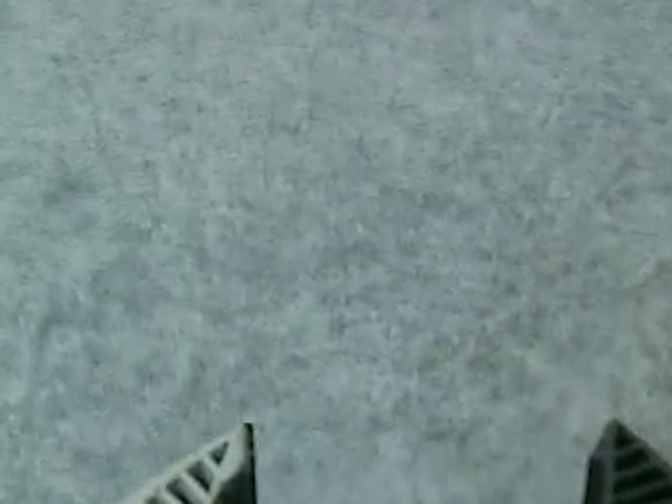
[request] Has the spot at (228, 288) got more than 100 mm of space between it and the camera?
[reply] yes
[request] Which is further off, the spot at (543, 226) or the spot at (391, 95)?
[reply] spot at (391, 95)
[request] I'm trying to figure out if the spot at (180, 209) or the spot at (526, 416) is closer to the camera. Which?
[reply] spot at (526, 416)
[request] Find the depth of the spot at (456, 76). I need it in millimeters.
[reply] 326
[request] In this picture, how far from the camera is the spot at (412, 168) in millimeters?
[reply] 290
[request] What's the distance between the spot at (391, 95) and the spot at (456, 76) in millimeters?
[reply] 28
